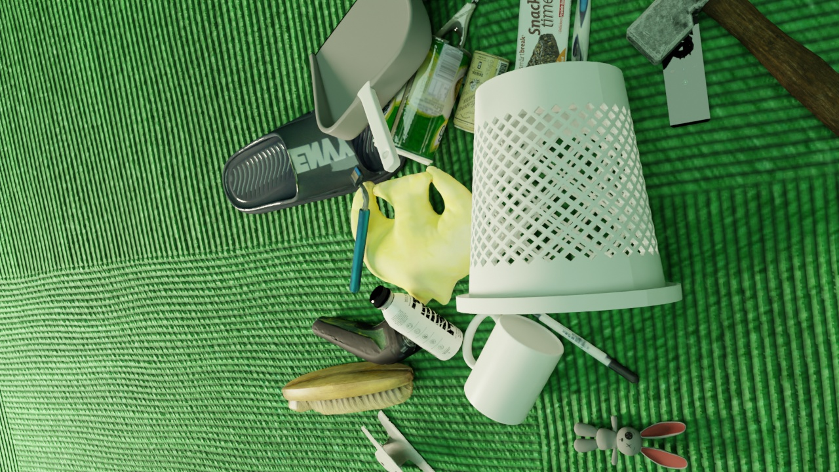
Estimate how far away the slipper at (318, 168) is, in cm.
70.9
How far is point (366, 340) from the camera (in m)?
0.70
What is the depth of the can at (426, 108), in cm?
62.2
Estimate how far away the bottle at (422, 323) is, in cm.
66.7
